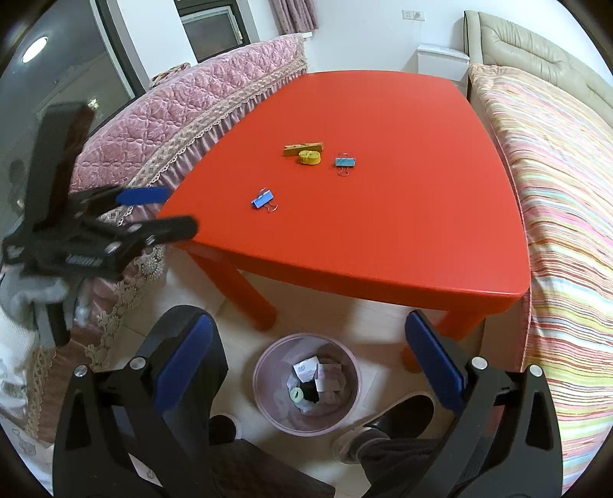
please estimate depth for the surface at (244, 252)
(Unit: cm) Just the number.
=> 25.1
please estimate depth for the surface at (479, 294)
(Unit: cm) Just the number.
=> 16.8
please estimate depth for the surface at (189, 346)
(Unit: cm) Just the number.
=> 8.5
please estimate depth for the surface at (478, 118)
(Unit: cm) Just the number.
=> 33.2
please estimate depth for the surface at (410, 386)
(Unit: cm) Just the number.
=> 50.0
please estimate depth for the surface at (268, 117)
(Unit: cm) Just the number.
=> 46.3
